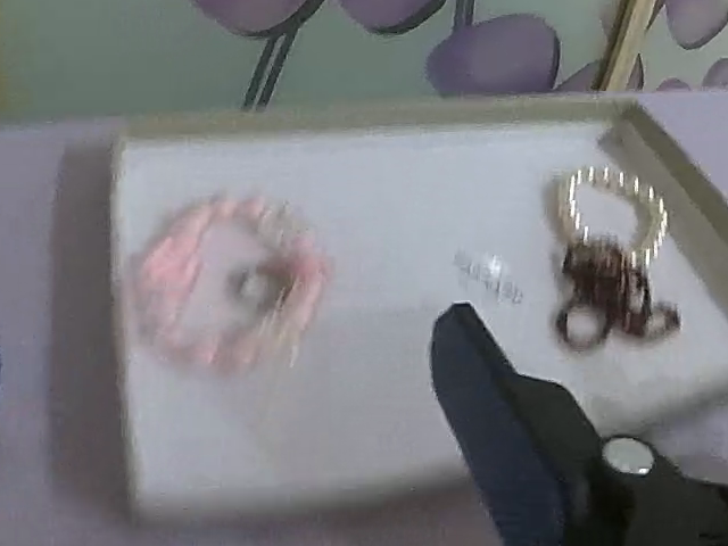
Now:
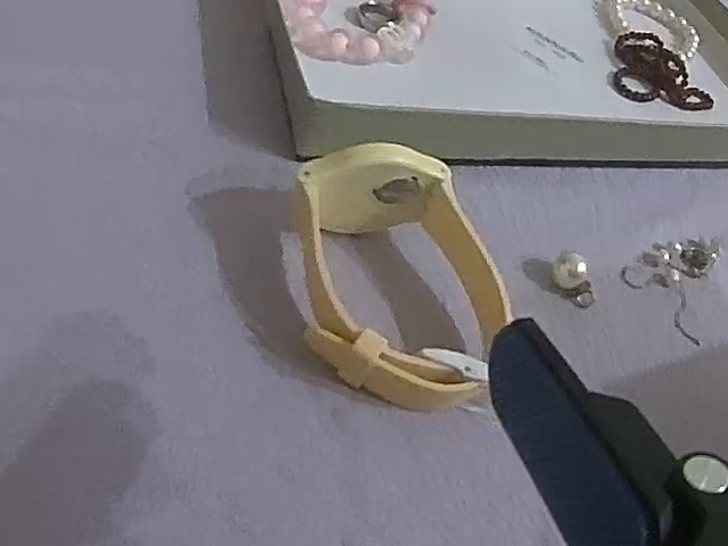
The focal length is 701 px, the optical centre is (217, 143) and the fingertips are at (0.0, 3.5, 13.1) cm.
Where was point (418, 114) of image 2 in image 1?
[285, 481]
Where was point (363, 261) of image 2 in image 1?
out of view
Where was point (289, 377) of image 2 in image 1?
out of view
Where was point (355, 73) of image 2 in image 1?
[219, 398]
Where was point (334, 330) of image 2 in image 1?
out of view
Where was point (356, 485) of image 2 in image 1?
out of view
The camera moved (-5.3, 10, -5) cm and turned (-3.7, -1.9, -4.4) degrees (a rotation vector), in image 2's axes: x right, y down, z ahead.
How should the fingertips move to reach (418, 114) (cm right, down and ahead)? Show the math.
In image 1: (285, 481)
Lens distortion: too large to triangulate
Estimated depth ≈ 23.2 cm
Right of the camera ≈ 6.8 cm
Down from the camera ≈ -1.0 cm
From the fingertips = (right, down, depth) - fingertips = (6.8, -1.0, 23.2) - (0.0, 3.5, 13.1) = (6.8, -4.5, 10.1) cm
If I closed now, would that point be between the fingertips? no
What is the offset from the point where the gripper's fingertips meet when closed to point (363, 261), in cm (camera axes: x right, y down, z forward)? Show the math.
In image 1: out of view, so can't triangulate
Estimated depth ≈ 21.4 cm
Right of the camera ≈ 4.6 cm
Down from the camera ≈ 3.7 cm
From the fingertips = (right, down, depth) - fingertips = (4.6, 3.7, 21.4) - (0.0, 3.5, 13.1) = (4.6, 0.2, 8.3) cm
If I closed now, would that point be between the fingertips? no
